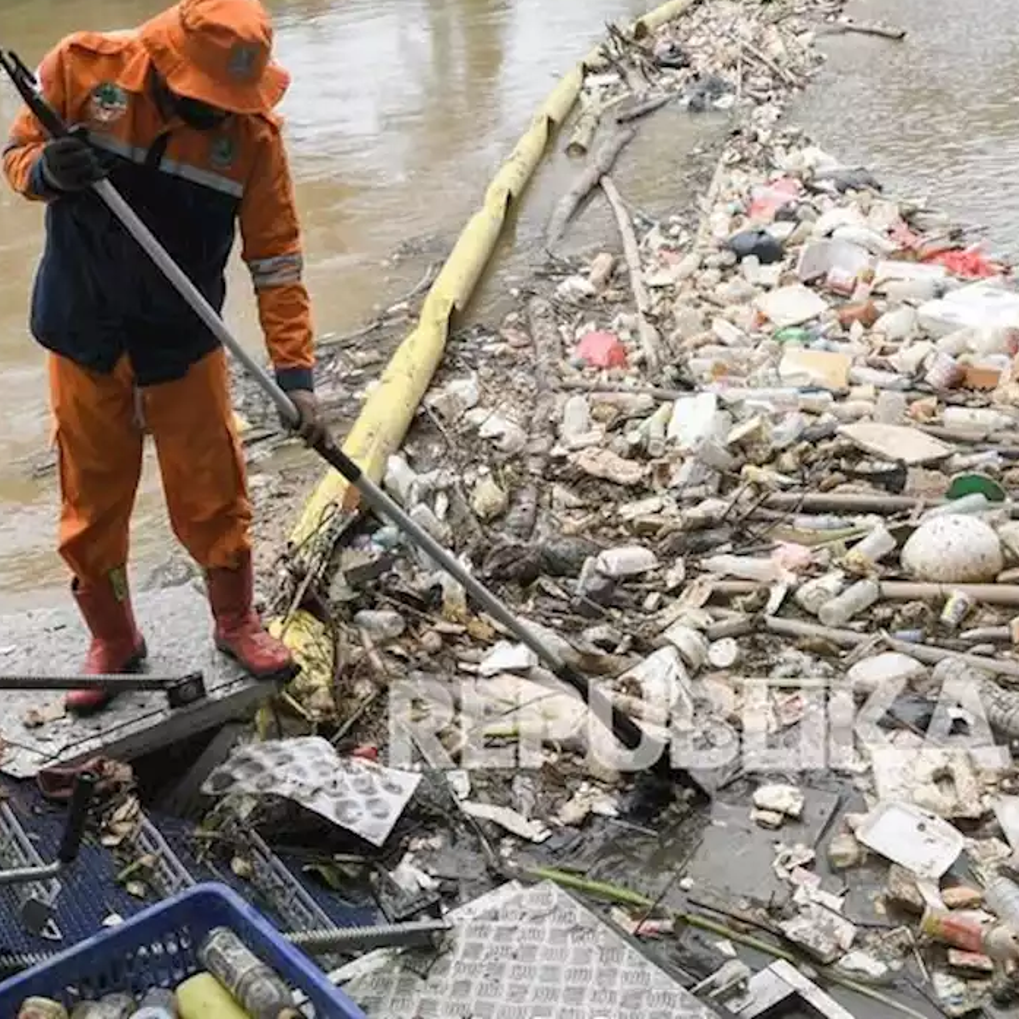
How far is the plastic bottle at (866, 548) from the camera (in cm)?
427.0
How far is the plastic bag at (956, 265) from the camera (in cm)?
673.4
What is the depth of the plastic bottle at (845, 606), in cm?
407.4
